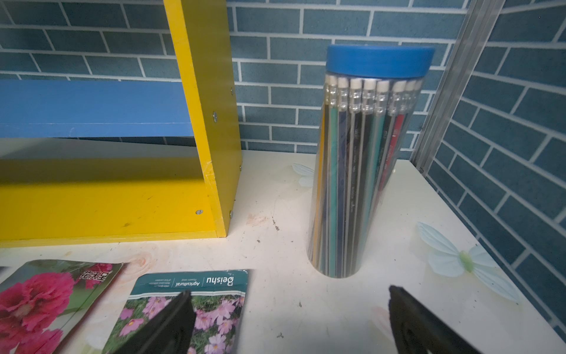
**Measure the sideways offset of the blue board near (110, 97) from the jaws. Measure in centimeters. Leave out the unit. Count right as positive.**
-22.5

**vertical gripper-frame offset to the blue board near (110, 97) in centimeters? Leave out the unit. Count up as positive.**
6.6

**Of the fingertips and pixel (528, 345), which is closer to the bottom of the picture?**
pixel (528, 345)

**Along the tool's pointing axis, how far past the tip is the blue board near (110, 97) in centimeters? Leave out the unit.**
20.7

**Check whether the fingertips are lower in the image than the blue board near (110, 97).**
yes

